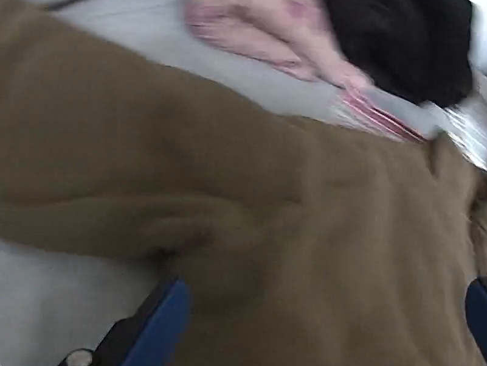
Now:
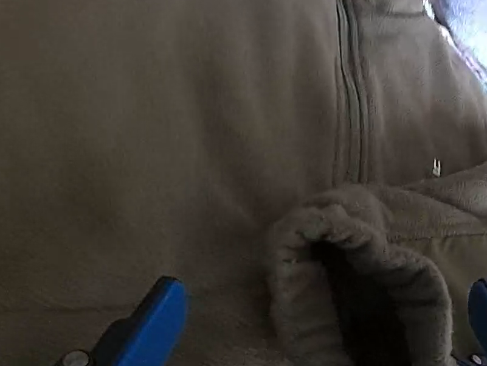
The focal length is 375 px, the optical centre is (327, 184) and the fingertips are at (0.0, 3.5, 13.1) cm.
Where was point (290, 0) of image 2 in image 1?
[442, 240]
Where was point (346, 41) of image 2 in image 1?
[475, 263]
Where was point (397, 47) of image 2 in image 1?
out of view
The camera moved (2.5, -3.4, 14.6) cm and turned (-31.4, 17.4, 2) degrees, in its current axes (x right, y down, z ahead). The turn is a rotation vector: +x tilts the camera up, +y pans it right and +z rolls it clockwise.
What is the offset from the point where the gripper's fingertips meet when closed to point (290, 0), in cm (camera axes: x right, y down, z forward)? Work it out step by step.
In image 1: (442, 240)
Lens distortion: too large to triangulate
Depth ≈ 19.4 cm
Right of the camera ≈ -2.1 cm
Down from the camera ≈ -10.4 cm
From the fingertips = (right, down, depth) - fingertips = (-2.1, -10.4, 19.4) - (0.0, 3.5, 13.1) = (-2.1, -13.9, 6.3) cm
If I closed now, would that point be between the fingertips? no
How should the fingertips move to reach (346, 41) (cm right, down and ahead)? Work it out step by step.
In image 1: (475, 263)
Lens distortion: too large to triangulate
Depth ≈ 22.8 cm
Right of the camera ≈ 1.2 cm
Down from the camera ≈ -9.2 cm
From the fingertips = (right, down, depth) - fingertips = (1.2, -9.2, 22.8) - (0.0, 3.5, 13.1) = (1.2, -12.7, 9.7) cm
If I closed now, would that point be between the fingertips? no
